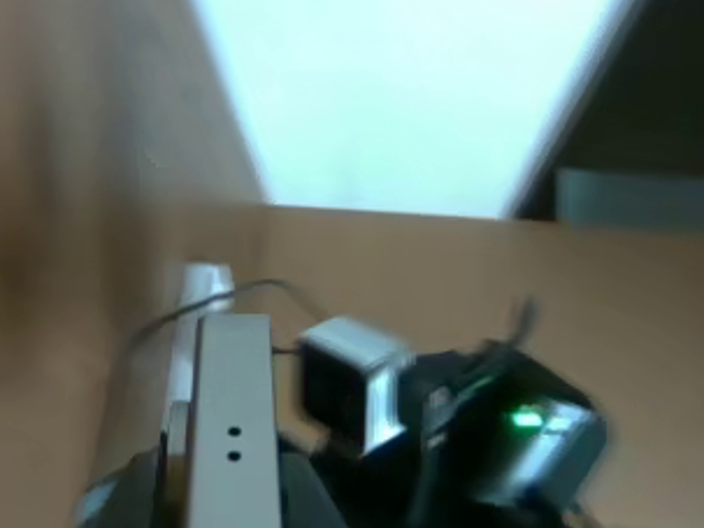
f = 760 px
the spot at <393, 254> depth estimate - 117 cm
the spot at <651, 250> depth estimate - 113 cm
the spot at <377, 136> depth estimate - 93 cm
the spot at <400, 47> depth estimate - 73 cm
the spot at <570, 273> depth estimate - 114 cm
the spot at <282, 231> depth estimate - 119 cm
